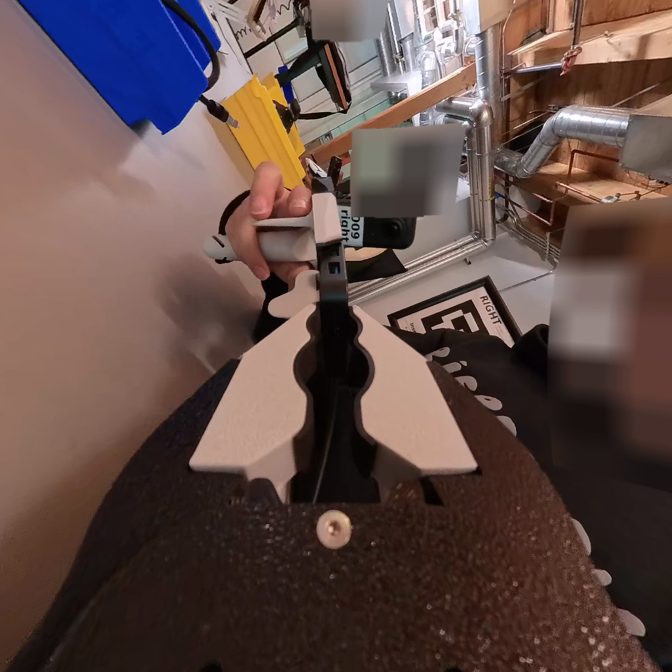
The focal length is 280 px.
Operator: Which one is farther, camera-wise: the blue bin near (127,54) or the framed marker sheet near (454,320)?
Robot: the framed marker sheet
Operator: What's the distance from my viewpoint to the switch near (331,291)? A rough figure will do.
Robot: ~13 cm
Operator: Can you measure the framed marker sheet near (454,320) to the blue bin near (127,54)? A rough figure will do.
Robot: ~80 cm
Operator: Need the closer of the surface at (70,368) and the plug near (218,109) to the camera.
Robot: the surface at (70,368)
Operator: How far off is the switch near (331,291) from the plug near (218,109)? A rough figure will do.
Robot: ~35 cm
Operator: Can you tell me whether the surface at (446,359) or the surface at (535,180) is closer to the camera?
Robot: the surface at (446,359)
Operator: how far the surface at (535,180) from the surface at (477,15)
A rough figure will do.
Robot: ~164 cm
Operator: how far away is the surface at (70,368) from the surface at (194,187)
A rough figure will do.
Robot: ~32 cm
